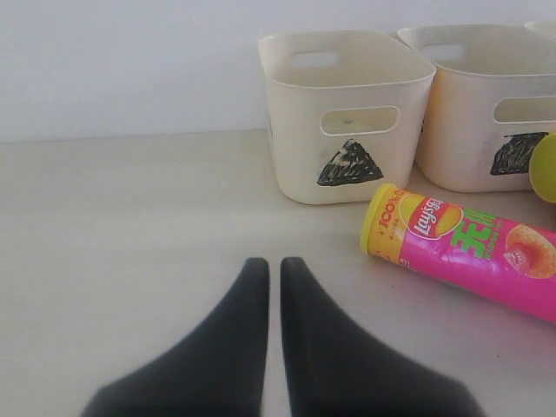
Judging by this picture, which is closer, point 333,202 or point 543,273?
point 543,273

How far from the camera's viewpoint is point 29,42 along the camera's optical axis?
59.5 centimetres

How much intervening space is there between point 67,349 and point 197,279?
115 millimetres

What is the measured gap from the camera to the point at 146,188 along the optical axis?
0.54 meters

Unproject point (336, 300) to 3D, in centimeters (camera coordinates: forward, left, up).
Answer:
(36.7, -5.2, -9.5)

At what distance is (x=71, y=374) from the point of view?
313mm

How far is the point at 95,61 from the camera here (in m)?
0.62

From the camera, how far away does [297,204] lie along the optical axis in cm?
49.8

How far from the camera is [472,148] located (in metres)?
0.46

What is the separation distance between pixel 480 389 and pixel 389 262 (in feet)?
0.44

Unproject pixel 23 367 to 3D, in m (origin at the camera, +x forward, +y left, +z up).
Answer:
(0.320, 0.187, -0.132)

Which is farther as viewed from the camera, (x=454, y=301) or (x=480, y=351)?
(x=454, y=301)

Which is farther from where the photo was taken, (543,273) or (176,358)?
(543,273)

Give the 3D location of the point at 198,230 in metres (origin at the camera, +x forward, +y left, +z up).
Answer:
(0.458, 0.083, -0.045)

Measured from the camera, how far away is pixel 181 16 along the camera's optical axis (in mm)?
593

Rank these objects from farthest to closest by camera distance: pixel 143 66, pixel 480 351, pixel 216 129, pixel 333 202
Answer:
1. pixel 216 129
2. pixel 143 66
3. pixel 333 202
4. pixel 480 351

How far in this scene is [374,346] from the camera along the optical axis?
0.07 metres

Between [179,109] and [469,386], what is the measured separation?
0.53 meters

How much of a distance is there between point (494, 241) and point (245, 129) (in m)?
0.45

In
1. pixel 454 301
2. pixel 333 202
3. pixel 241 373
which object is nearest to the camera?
pixel 241 373

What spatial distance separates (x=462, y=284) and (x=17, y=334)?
0.35 m

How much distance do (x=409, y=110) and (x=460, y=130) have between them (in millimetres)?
71

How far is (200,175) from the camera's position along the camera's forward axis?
0.56 meters
